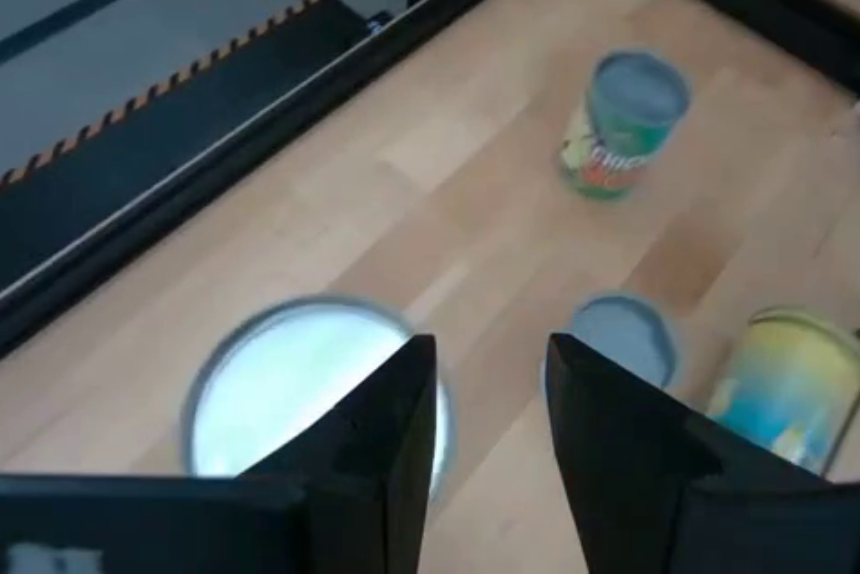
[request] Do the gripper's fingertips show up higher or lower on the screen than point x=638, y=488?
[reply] higher
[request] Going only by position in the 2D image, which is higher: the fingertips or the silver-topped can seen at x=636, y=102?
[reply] the silver-topped can seen at x=636, y=102
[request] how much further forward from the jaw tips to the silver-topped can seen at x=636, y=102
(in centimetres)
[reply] 28.9
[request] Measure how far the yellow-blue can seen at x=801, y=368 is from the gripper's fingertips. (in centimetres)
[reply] 28.3
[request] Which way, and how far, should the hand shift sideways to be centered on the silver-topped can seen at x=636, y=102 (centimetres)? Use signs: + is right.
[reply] 11.8
